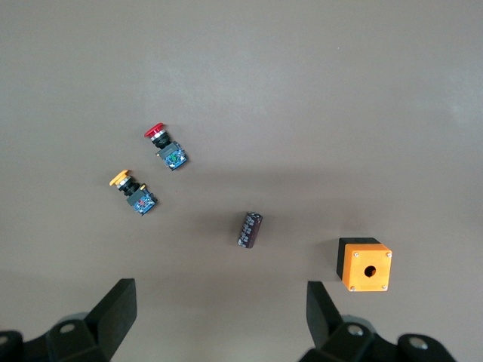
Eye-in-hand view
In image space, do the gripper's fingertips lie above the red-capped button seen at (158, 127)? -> no
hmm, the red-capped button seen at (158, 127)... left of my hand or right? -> left
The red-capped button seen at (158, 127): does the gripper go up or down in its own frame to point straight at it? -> up
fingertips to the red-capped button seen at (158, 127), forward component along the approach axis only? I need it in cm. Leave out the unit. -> 34.0
